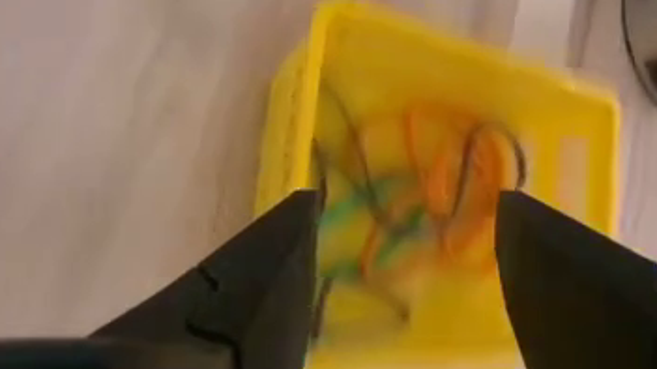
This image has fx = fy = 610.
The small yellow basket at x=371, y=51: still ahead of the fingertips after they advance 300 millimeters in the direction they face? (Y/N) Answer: N.
